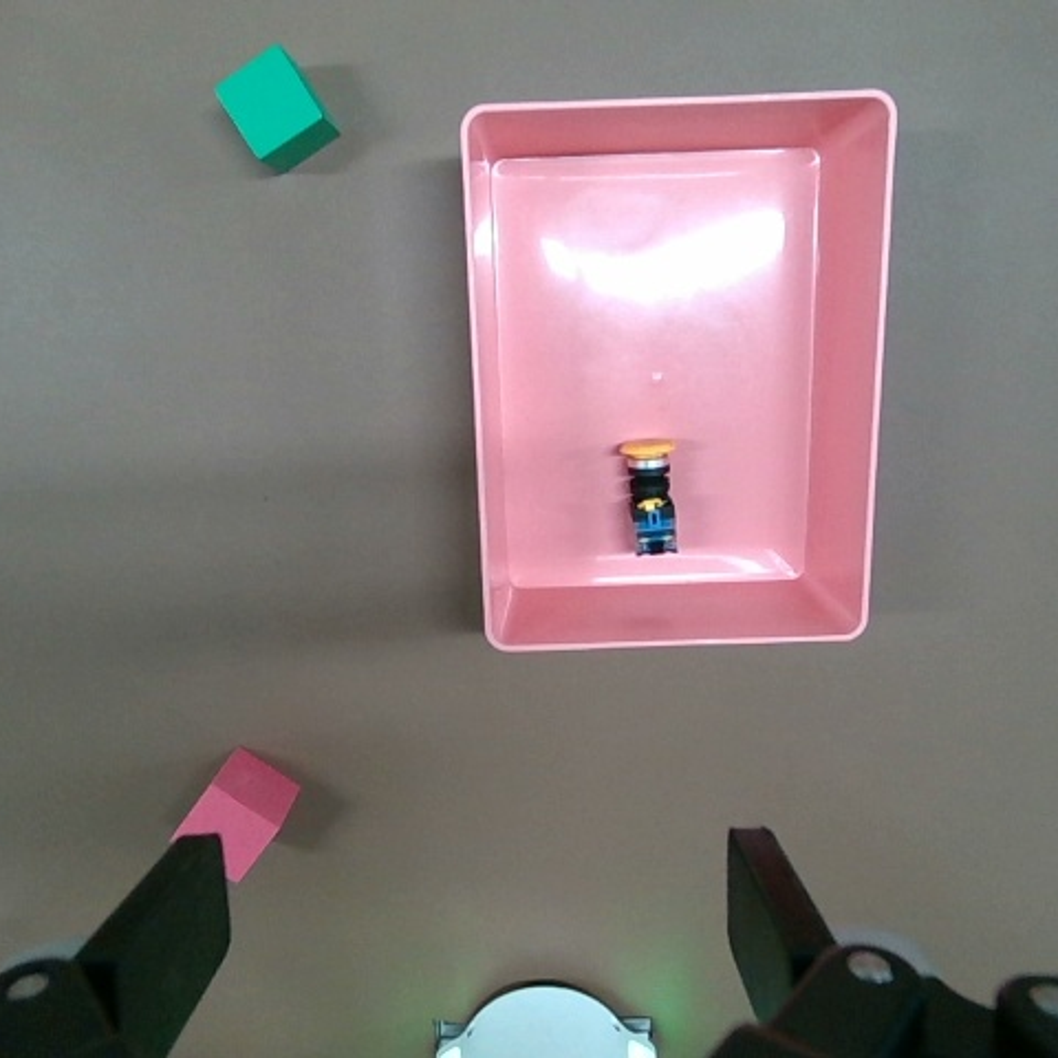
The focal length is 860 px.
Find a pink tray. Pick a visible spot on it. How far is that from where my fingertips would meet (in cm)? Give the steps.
Where the fingertips would meet: pixel (477, 843), depth ≈ 16.4 cm
Pink tray: pixel (677, 254), depth ≈ 57.3 cm
Ahead = object depth - fingertip depth = 57.3 - 16.4 = 40.9 cm
Right of the fingertips ≈ 10.8 cm
Down from the fingertips ≈ -24.7 cm
Distance = √(ahead² + right² + down²) = √(40.9² + 10.8² + (-24.7)²) = 49.0 cm
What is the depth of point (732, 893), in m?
0.146
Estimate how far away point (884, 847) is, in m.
0.684
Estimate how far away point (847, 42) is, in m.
0.541
